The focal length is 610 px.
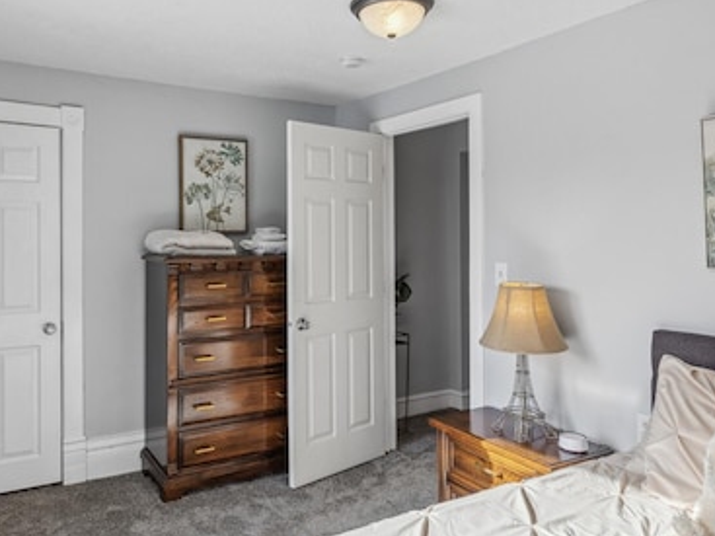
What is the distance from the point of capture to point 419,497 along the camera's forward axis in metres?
3.43

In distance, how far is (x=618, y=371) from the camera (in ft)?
9.11

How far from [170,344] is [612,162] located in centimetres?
233

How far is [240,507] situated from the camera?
3.21 m

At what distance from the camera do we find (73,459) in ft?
11.2

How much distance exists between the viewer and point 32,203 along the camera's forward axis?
3227 millimetres

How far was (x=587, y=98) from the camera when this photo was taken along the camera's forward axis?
282cm

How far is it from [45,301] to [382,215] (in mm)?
2117

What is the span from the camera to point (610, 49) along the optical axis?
2719 millimetres

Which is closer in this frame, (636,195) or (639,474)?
(639,474)

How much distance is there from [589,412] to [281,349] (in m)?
1.67

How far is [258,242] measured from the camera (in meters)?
3.68

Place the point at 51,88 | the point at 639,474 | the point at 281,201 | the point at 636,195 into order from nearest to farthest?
the point at 639,474 < the point at 636,195 < the point at 51,88 < the point at 281,201

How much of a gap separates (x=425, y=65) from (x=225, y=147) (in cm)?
138

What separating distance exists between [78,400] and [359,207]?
6.61 feet

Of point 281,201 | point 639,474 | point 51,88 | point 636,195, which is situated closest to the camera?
point 639,474

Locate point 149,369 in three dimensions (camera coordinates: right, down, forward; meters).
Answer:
(-1.27, 0.61, 3.64)

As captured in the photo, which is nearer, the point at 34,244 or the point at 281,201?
the point at 34,244

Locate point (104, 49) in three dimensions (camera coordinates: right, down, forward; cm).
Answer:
(-131, -112, 296)

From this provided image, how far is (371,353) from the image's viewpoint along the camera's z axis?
3973 millimetres

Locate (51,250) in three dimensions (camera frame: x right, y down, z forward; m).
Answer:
(-1.74, -0.10, 3.31)

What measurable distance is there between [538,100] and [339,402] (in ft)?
6.66
